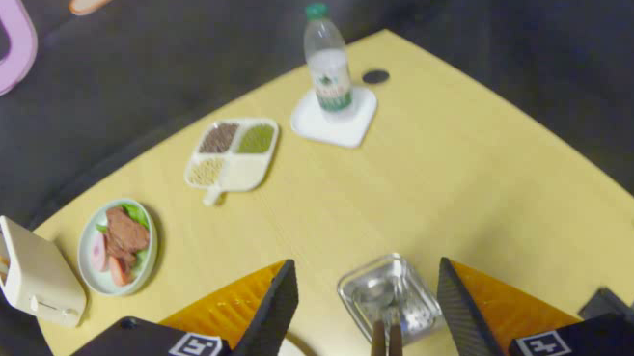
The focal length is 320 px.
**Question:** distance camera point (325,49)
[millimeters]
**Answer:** 465 millimeters

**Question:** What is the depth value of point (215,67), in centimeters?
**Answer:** 71.7 centimeters

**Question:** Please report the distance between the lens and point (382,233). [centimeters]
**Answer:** 40.8 centimeters

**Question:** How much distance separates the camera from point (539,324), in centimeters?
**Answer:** 7.2 centimeters

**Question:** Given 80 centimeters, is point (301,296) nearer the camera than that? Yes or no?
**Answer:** yes

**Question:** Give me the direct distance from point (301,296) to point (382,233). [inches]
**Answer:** 5.7 inches

